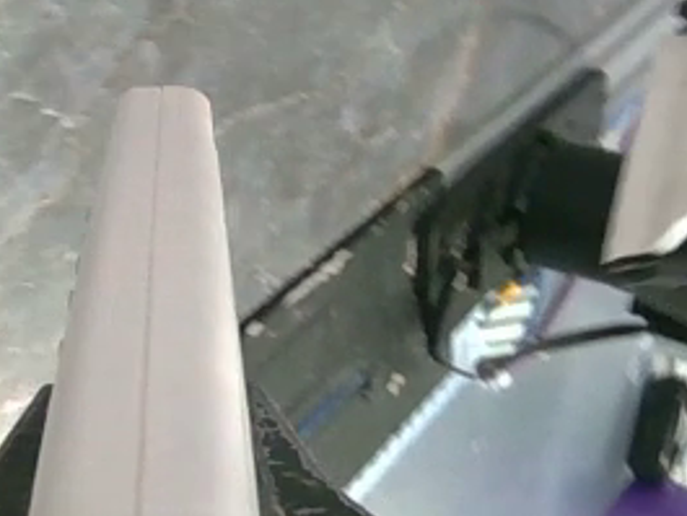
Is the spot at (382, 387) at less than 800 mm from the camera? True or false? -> true
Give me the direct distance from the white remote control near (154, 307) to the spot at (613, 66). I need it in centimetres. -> 58.7 cm
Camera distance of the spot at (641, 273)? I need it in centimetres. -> 21.3 cm
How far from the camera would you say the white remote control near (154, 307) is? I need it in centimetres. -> 10.7 cm
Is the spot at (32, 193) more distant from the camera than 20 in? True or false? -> false
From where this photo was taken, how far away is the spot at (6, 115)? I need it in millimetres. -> 268 mm
